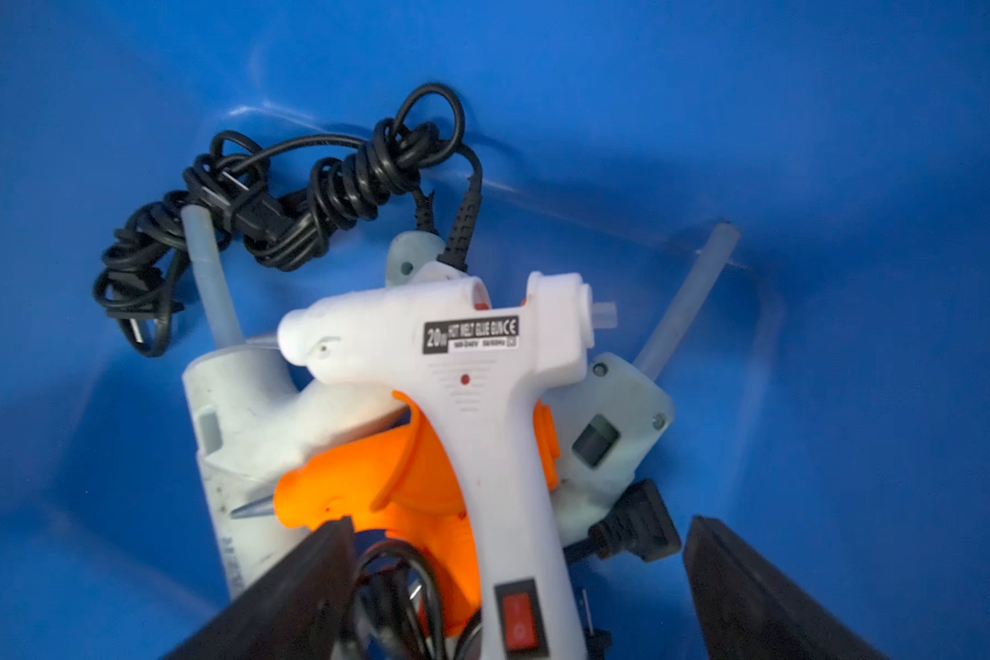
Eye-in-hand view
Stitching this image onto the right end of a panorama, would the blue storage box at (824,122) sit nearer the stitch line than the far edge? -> No
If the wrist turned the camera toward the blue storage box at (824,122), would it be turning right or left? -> Right
